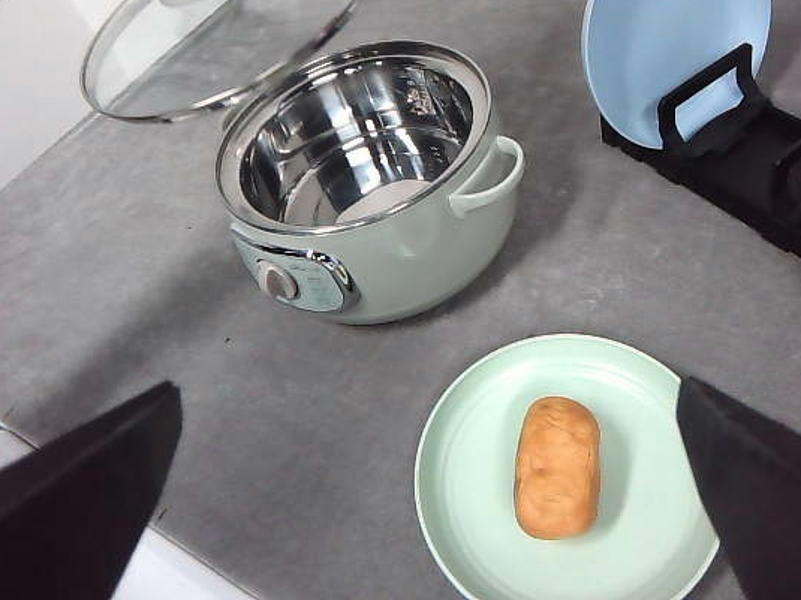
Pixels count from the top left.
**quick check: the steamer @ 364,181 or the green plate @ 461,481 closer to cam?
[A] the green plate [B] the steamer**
A

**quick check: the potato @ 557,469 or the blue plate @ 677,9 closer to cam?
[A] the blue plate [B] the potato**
B

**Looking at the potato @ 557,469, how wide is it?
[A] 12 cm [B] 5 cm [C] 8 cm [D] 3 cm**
B

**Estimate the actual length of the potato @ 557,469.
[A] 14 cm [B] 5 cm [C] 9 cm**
C

